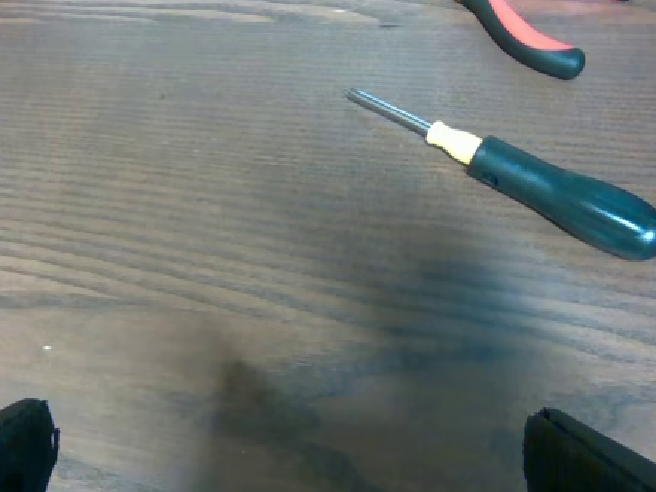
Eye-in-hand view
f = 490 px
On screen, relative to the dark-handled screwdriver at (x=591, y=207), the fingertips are lower.
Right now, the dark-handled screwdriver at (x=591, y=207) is 15.1 centimetres from the gripper tips.
